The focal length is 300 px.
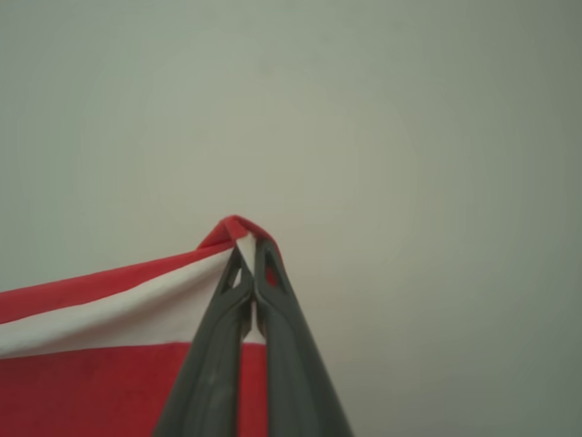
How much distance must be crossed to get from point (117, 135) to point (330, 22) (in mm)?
327

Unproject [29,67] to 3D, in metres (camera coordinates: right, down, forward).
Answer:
(-0.381, -0.222, 0.391)

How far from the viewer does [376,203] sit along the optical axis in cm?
39.7

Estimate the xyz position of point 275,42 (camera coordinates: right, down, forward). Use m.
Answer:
(-0.020, -0.228, 0.384)

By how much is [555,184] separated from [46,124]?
673mm

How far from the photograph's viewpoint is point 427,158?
14.99 inches

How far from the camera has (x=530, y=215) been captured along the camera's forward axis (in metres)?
0.37

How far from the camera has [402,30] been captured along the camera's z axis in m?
0.37

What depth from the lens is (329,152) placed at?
1.306 feet

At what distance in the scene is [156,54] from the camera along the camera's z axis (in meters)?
0.39

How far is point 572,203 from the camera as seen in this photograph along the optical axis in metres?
0.36

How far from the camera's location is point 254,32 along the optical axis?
387 mm

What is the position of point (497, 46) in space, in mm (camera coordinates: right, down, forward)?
(239, -199, 357)

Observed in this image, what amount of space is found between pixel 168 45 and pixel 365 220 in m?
0.35

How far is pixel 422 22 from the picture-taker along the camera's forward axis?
0.37 metres

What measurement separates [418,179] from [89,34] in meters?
0.49

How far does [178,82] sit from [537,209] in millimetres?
475

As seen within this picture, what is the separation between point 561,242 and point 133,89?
1.905 feet
